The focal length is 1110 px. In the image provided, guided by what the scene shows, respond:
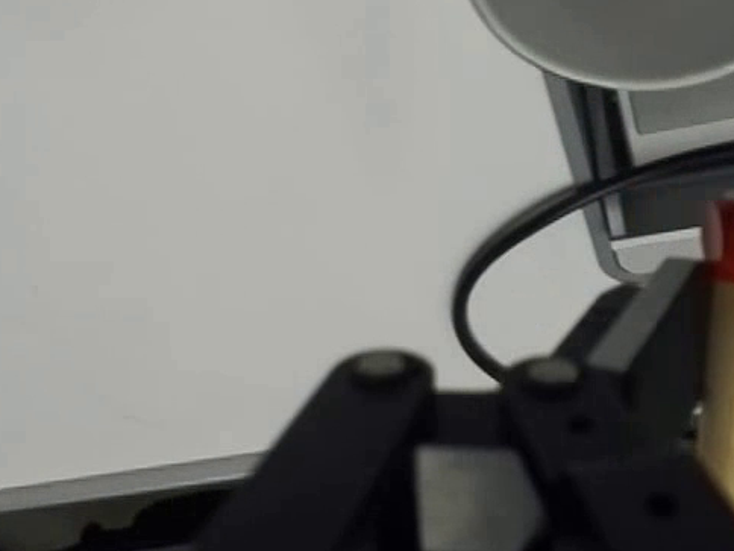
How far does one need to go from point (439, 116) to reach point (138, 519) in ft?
1.272

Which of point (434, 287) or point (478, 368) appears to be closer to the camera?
point (434, 287)

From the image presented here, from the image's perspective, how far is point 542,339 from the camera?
1.693ft

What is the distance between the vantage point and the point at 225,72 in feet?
1.280

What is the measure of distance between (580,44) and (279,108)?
0.567 feet

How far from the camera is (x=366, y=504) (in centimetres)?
10.5

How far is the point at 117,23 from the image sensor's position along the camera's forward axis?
1.231 ft

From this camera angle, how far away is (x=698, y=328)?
0.517 ft

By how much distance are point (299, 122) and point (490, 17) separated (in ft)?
0.599

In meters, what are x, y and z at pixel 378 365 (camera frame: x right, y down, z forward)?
(0.002, 0.010, 0.126)

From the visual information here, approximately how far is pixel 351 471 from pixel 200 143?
1.063 ft

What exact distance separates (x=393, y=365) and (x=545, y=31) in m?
0.141

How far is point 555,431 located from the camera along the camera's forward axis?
0.114m

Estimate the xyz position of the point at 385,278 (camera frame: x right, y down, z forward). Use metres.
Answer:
(0.009, 0.001, 0.482)

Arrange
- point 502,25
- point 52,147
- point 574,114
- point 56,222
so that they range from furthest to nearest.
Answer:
1. point 56,222
2. point 52,147
3. point 574,114
4. point 502,25

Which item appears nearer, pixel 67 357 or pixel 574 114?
pixel 574 114

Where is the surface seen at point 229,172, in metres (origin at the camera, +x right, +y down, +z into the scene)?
(-0.051, -0.040, 0.433)

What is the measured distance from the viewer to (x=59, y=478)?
0.646 meters

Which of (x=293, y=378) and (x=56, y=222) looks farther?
(x=293, y=378)

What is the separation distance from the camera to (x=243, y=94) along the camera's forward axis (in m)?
0.398

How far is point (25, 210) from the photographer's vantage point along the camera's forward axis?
18.08 inches

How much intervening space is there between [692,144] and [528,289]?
0.107 meters

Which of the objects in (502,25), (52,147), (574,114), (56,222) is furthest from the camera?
(56,222)
